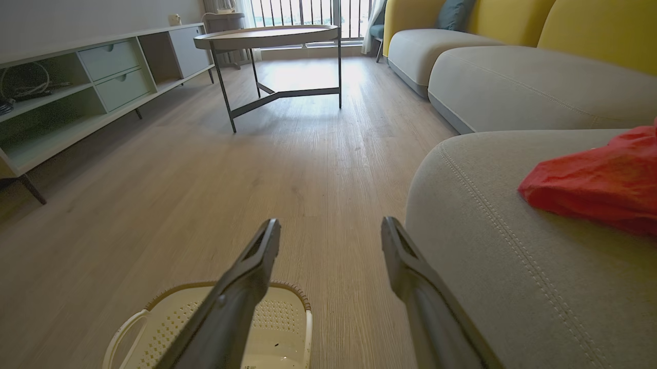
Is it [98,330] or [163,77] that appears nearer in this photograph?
[98,330]

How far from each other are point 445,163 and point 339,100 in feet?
4.300

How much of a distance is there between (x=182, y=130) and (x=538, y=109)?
5.449 feet

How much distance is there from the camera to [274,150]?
1213 mm

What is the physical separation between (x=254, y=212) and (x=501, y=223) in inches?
28.51

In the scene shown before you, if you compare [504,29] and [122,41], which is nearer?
[122,41]

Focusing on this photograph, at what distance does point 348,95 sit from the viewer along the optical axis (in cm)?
185.5

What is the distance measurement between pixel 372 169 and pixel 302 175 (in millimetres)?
284

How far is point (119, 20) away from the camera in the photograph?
5.438 feet

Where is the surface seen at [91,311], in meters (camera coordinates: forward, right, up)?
(0.590, -0.580, -0.317)

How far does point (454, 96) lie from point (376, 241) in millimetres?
859

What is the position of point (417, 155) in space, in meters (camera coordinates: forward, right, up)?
(1.098, 0.387, 0.117)

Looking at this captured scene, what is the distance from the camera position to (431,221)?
0.426m

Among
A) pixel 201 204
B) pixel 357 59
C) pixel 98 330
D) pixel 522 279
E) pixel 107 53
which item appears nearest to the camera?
pixel 522 279

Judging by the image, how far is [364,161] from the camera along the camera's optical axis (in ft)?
3.554

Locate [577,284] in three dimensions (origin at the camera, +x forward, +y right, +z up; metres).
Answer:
(0.209, 0.215, -0.088)

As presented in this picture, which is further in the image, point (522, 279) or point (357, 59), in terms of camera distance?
point (357, 59)

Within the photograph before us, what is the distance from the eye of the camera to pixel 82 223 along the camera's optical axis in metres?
0.866

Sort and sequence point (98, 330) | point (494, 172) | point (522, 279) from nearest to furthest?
1. point (522, 279)
2. point (494, 172)
3. point (98, 330)

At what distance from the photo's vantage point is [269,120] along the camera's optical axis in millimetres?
1532

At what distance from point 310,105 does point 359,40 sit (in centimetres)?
218.6

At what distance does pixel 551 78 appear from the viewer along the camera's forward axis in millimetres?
740

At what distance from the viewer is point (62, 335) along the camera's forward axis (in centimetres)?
54.2
